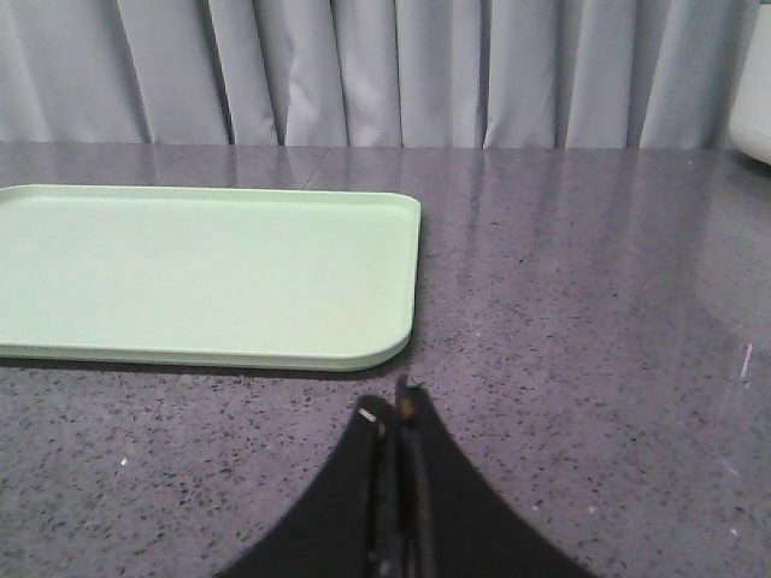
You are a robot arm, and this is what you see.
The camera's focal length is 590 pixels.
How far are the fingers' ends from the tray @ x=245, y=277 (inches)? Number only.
11.3
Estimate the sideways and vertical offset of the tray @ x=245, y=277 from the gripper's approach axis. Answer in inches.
left: 3.7 and down: 2.6
